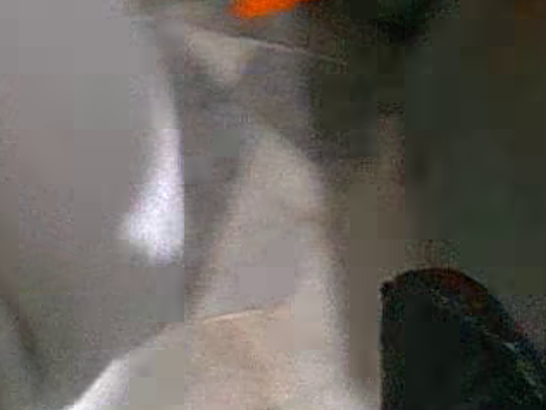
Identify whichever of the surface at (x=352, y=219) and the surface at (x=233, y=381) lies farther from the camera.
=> surface at (x=352, y=219)
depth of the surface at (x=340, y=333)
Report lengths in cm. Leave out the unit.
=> 85.9
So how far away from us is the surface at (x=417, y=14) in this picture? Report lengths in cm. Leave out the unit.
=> 81.1
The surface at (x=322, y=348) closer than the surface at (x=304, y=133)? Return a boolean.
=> true
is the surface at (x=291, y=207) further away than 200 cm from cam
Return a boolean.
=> false
